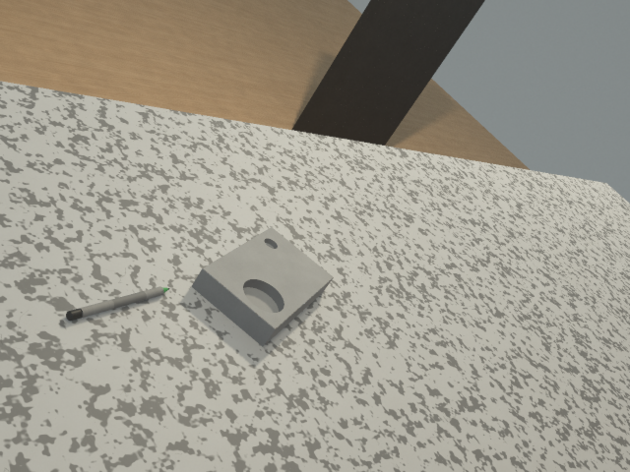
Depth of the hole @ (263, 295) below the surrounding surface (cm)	1.0
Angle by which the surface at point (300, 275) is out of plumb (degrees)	90
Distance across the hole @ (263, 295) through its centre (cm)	4.0
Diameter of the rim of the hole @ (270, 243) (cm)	1.4
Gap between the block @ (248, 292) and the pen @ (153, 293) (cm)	2.6
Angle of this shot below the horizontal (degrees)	27
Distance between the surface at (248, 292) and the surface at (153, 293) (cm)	9.1
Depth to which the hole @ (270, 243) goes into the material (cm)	0.6
